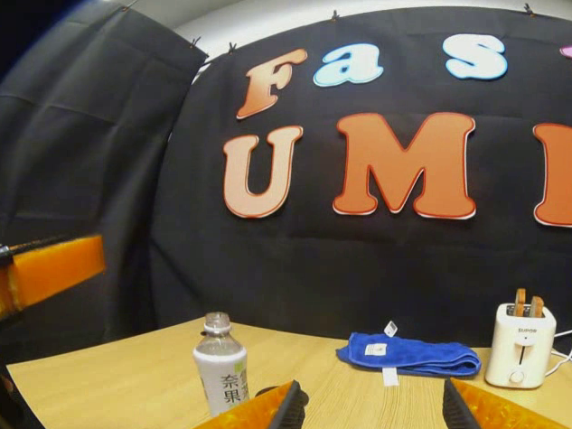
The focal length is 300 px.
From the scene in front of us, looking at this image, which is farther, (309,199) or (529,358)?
(309,199)

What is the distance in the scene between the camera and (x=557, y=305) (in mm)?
416

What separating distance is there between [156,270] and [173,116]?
697 millimetres

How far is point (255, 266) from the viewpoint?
0.839 m

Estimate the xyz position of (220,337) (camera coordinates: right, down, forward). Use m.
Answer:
(-0.074, 0.137, 0.269)

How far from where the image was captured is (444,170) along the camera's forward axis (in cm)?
60.4

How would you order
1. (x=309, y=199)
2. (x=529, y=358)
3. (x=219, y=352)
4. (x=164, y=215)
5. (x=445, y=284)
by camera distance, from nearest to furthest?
(x=219, y=352) < (x=529, y=358) < (x=445, y=284) < (x=309, y=199) < (x=164, y=215)

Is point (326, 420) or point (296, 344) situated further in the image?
point (296, 344)

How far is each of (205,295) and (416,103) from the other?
0.920 meters

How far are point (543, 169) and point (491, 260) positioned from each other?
0.290 m

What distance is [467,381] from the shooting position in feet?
1.237

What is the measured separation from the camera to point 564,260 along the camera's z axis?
0.418m

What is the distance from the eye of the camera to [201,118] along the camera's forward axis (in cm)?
107.1

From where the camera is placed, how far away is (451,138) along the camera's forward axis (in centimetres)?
60.3

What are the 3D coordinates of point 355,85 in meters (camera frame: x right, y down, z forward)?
(0.178, -0.452, 0.783)

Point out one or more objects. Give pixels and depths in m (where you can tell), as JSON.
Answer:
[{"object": "bottle", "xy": [220, 366], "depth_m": 0.245}, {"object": "folded blue towel", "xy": [409, 352], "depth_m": 0.505}, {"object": "coaster", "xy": [304, 399]}, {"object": "white toaster", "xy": [522, 345], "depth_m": 0.304}, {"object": "table", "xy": [128, 377]}]

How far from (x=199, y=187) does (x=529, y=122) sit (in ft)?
3.371

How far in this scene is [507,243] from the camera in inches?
19.99
